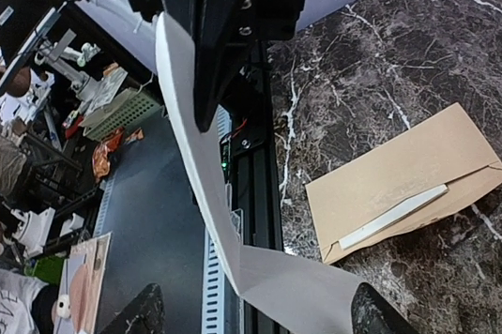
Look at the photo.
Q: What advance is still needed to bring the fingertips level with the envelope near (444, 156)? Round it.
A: About 21 centimetres along the axis.
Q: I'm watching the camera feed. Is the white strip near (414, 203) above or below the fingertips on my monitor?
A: In the photo, the white strip near (414, 203) is above the fingertips.
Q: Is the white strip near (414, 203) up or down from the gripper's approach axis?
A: Go down.
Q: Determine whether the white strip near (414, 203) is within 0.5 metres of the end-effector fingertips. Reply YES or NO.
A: YES
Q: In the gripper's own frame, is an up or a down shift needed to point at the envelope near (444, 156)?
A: You'd move down.
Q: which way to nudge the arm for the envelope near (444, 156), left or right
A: Right, that's it.
